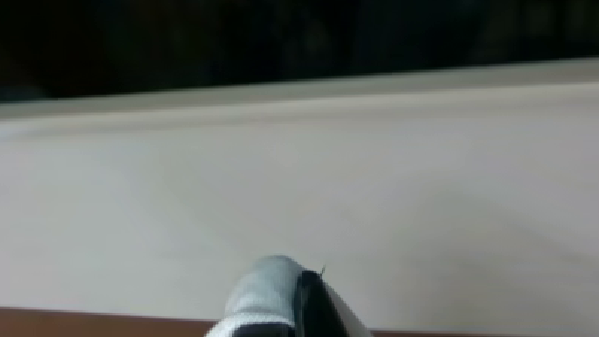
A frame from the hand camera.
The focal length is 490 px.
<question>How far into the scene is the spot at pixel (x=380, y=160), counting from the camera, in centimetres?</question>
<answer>55.1 centimetres.</answer>
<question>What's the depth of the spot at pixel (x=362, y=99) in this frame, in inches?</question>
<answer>20.4 inches.</answer>
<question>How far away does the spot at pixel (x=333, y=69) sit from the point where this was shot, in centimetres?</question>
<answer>55.8 centimetres.</answer>
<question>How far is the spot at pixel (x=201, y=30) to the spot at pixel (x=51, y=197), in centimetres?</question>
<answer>34.5 centimetres.</answer>
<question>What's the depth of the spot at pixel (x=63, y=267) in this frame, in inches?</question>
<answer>30.9 inches.</answer>
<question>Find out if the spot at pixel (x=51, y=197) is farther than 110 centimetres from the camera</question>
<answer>Nope.</answer>
